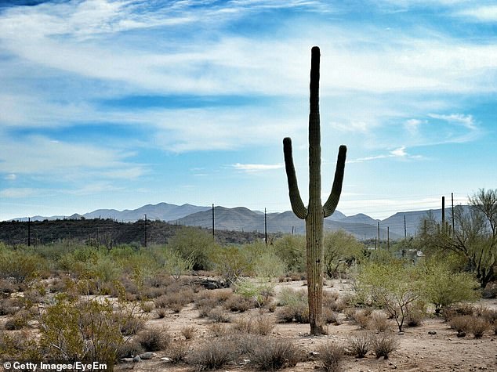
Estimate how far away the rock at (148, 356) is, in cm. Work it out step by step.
Edges: (139, 356), (156, 354)
Real span ~ 37.0 cm
Span in pixels = sqrt((156 - 139)**2 + (356 - 354)**2) = 17 px
Focal length ~ 550 px
Distance from the camera = focal length * real span / span in pixels = 550 * 37.0 / 17 = 1197.1 cm
